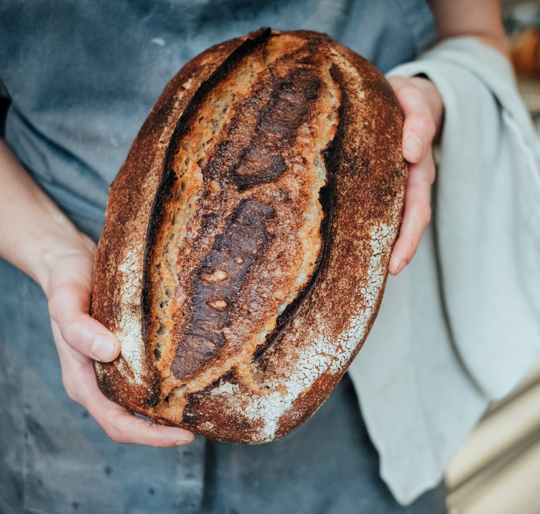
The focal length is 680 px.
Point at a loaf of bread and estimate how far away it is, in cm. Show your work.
Location: (250, 236)
Opposite edges: (186, 427), (318, 35)
Span in pixels = √((318 − 186)² + (427 − 35)²) = 414 px
True span ≈ 27.5 cm
Distance = focal length × true span ÷ span in pixels = 680 × 27.5 ÷ 414 = 45.2 cm
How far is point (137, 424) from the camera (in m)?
0.446
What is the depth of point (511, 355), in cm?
61.0
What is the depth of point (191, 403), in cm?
43.9
